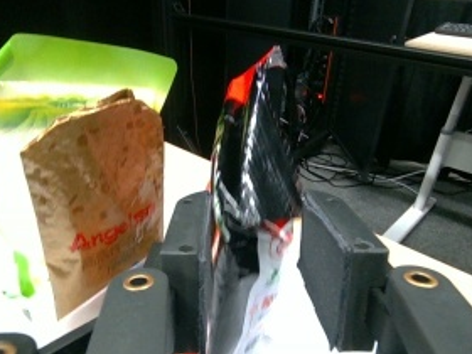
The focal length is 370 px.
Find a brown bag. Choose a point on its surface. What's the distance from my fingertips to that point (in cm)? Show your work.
Where the fingertips would meet: pixel (254, 216), depth ≈ 11.2 cm
Brown bag: pixel (93, 162), depth ≈ 20.2 cm
Ahead = object depth - fingertip depth = 20.2 - 11.2 = 9.0 cm
Right of the fingertips ≈ -8.1 cm
Down from the fingertips ≈ -2.5 cm
Total distance = √(ahead² + right² + down²) = √(9.0² + (-8.1)² + (-2.5)²) = 12.4 cm
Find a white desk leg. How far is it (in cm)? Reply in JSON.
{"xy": [398, 231], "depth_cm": 146.1}
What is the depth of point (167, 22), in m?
1.338
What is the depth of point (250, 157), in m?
0.091
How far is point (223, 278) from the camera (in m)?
0.093
